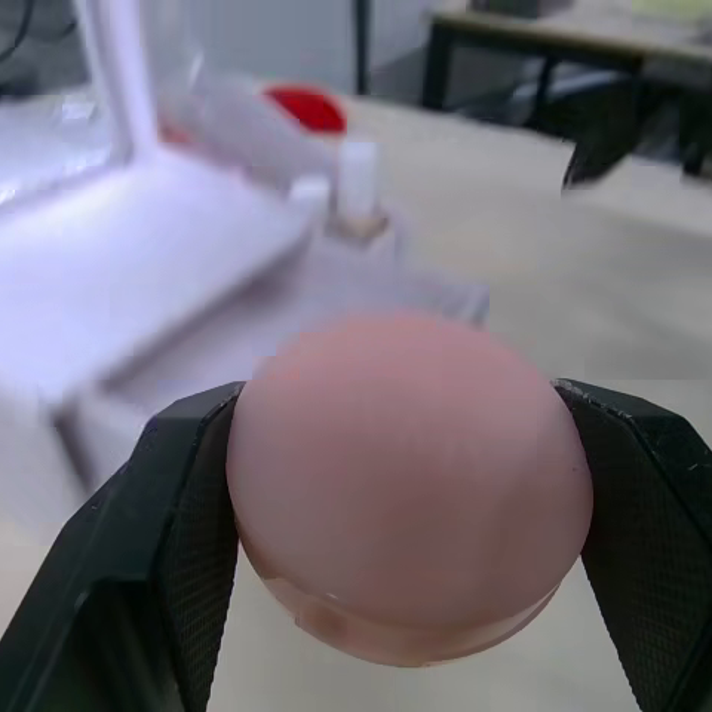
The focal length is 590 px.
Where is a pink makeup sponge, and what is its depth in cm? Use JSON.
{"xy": [411, 478], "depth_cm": 8.0}
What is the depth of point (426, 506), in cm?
7.8
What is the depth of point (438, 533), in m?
0.076
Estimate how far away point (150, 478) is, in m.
0.068
